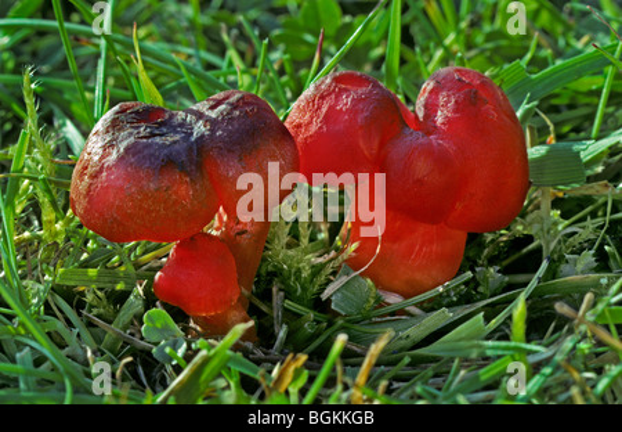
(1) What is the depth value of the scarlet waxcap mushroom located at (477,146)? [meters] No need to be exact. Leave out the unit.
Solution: 0.17
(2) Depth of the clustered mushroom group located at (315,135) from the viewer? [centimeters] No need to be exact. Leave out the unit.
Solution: 17
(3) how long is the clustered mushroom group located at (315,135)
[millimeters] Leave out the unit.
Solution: 73
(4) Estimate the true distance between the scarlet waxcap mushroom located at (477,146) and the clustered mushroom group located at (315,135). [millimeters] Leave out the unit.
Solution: 27
